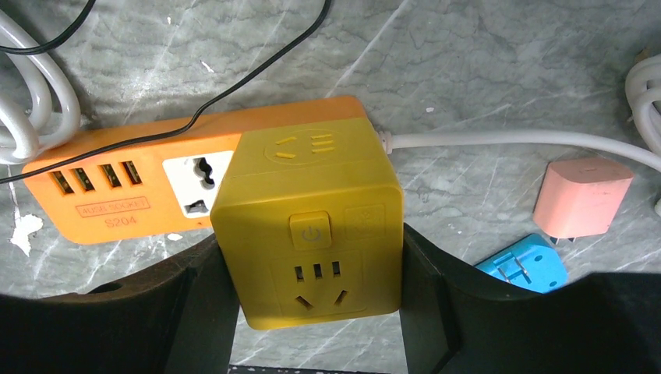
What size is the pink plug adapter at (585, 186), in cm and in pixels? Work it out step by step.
Real size: about 5.4 cm
Endpoints: (569, 239), (595, 157)
Size in the image = sqrt((595 - 569)^2 + (239 - 157)^2) = 86 px
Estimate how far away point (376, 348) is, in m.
0.299
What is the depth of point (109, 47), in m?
0.153
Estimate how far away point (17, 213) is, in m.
0.192
